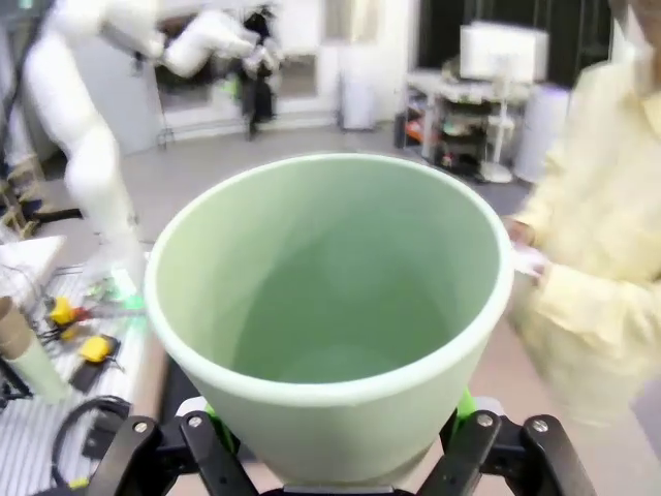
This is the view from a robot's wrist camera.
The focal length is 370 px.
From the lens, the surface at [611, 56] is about 3.182 m away.
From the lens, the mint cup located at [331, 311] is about 0.166 m away.
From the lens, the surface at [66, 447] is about 0.518 m away.
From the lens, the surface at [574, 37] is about 3.290 m away.
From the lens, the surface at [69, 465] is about 0.490 m away.
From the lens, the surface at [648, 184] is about 0.400 m away.
